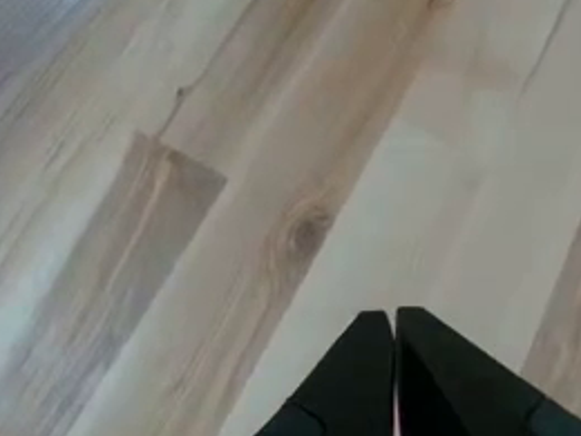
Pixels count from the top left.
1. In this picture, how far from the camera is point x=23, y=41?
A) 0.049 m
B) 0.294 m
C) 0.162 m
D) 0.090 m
B
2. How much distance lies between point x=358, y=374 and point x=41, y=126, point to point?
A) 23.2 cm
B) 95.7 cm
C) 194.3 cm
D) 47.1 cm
A
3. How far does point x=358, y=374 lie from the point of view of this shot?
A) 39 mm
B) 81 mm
B
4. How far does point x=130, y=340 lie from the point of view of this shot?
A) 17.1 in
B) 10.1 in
B
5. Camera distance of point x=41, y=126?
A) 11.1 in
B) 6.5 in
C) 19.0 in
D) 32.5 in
A
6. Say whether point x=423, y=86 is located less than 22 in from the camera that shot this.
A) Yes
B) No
A
